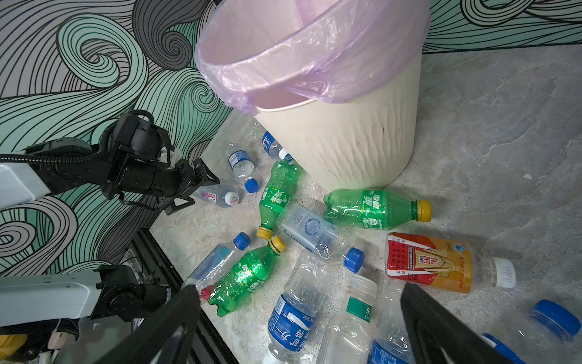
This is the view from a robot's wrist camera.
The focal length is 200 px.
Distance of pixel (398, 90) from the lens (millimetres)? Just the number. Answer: 221
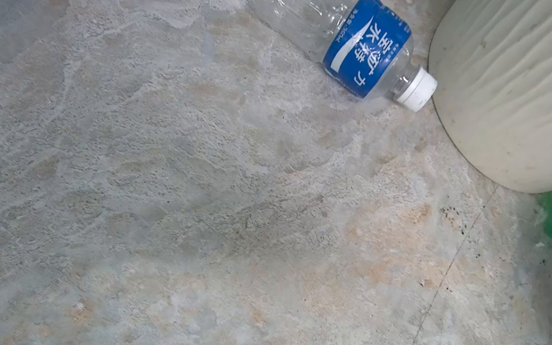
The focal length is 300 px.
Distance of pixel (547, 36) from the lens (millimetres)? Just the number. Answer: 190
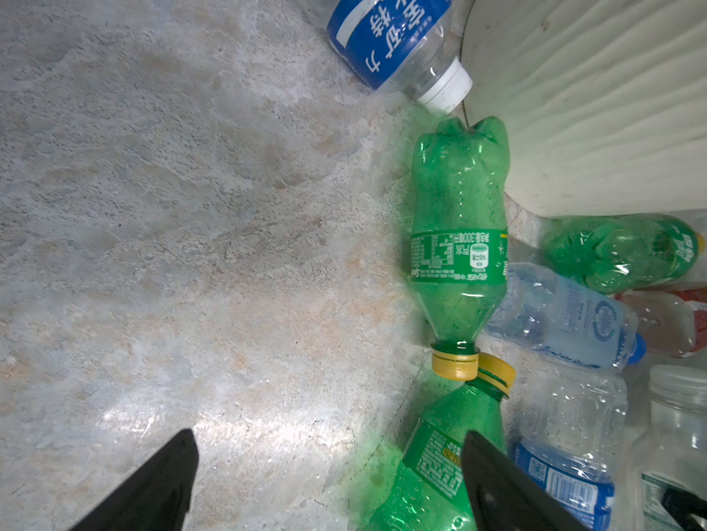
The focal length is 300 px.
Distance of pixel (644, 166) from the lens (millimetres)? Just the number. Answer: 188
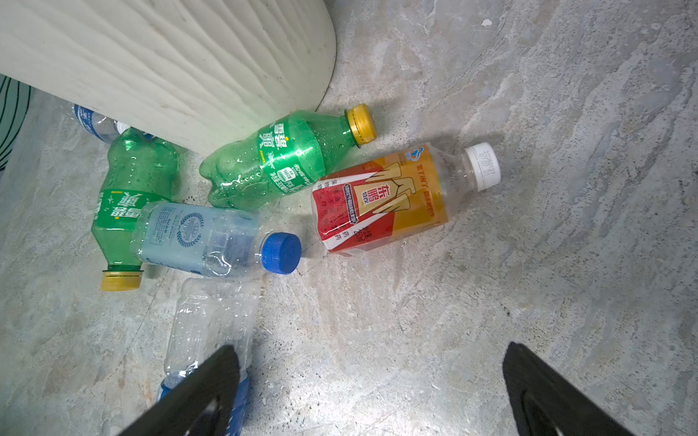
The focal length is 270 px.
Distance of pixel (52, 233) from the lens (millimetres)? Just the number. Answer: 427
